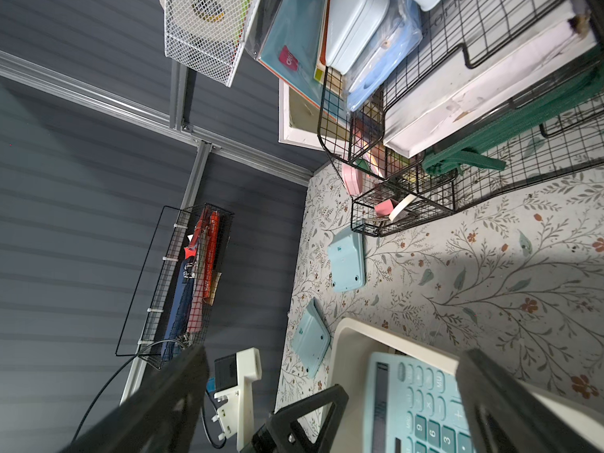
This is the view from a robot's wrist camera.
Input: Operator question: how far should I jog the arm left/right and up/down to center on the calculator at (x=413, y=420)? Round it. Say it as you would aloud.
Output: eight centimetres right, then twenty-two centimetres down
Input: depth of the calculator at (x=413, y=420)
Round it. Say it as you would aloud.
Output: twenty-eight centimetres
